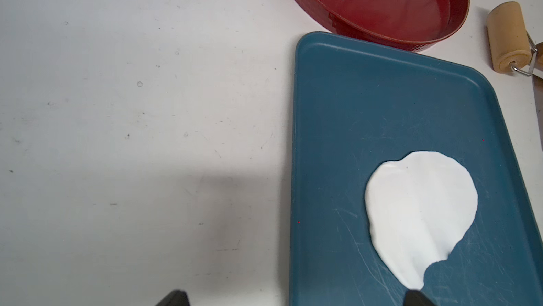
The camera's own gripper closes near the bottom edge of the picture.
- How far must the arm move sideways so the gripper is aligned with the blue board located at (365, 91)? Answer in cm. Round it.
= 7 right
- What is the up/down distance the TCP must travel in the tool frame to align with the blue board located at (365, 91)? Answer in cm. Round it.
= 4 up
